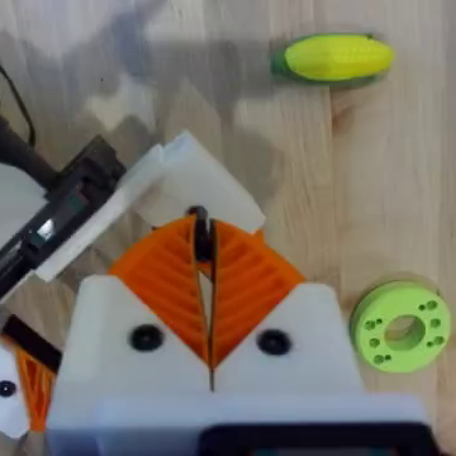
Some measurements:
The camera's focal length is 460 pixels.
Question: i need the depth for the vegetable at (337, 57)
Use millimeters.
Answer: Around 335 millimeters

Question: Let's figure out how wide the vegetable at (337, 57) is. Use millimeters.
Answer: Around 35 millimeters

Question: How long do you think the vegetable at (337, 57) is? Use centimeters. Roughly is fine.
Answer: Around 9 centimeters

